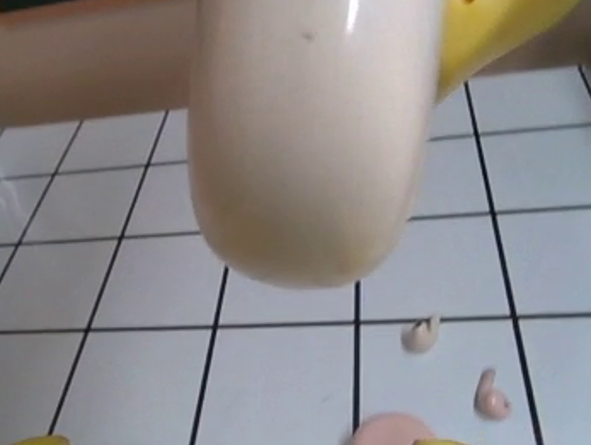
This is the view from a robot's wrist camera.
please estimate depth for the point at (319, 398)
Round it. about 42 cm
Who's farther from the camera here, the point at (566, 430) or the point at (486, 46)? the point at (566, 430)
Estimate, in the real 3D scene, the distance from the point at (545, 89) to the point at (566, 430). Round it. about 34 cm
